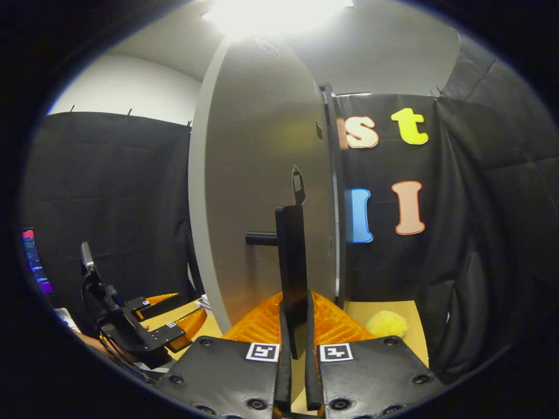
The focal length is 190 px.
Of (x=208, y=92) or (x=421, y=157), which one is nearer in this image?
(x=208, y=92)

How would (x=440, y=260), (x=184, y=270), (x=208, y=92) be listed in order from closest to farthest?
(x=208, y=92) < (x=440, y=260) < (x=184, y=270)

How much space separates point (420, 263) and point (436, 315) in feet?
1.34

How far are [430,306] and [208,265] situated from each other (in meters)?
1.25

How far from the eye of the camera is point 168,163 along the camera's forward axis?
1.17m

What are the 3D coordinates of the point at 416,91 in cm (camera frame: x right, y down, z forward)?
(87.4, -91.2, 73.0)

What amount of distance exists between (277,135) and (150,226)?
3.872ft

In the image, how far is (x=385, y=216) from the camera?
871 mm

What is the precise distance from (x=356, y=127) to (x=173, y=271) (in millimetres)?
1506

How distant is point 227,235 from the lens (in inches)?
4.36

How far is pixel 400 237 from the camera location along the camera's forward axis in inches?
33.30

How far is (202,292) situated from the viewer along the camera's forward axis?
43.64 inches

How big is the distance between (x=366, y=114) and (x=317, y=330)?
1192mm

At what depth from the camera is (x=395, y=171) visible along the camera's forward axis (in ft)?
2.75

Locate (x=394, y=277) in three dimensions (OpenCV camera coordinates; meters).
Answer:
(0.658, 0.451, 0.858)

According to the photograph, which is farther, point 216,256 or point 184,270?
point 184,270

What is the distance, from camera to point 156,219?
40.57 inches

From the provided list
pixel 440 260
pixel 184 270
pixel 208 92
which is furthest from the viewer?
pixel 184 270

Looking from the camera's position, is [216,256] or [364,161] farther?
[364,161]

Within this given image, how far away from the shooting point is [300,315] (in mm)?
111

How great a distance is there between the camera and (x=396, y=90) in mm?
799

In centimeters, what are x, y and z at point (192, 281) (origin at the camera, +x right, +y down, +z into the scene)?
(-62.5, 56.3, 111.8)

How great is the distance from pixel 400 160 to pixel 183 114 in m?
2.19
